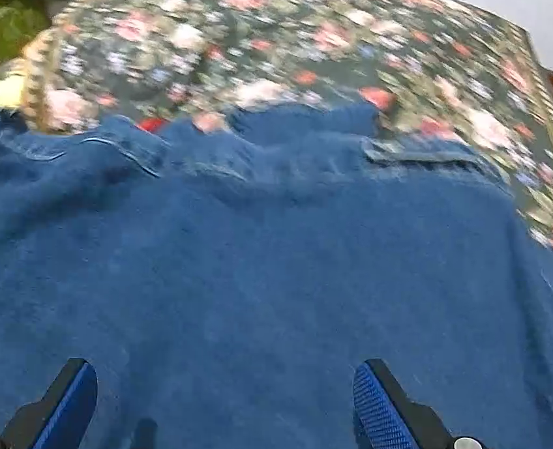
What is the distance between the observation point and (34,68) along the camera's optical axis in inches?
17.01

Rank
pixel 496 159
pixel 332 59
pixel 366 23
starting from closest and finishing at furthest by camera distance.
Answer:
pixel 496 159 → pixel 332 59 → pixel 366 23

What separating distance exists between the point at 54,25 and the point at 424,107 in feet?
1.628

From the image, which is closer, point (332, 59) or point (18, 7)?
point (332, 59)

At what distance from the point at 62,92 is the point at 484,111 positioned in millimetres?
503

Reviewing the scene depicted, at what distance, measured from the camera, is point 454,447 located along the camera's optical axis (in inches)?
2.71

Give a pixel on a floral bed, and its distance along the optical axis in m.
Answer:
(299, 27), 0.488 m

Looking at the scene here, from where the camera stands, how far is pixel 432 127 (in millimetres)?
368

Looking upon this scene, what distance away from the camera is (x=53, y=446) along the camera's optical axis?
0.069 m

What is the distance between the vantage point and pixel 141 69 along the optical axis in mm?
459

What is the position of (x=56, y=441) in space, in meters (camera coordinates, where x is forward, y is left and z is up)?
(0.071, 0.049, -0.049)

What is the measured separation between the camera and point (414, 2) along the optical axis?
0.482 metres

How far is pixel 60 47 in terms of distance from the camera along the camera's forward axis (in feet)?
1.440

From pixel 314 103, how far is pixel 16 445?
0.352 meters

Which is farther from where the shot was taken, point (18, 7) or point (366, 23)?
point (18, 7)

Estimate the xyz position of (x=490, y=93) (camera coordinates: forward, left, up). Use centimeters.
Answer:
(41.4, -25.9, 16.0)

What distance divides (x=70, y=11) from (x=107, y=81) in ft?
0.516

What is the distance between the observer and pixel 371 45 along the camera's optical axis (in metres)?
0.409

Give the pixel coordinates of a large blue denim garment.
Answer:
(222, 289)
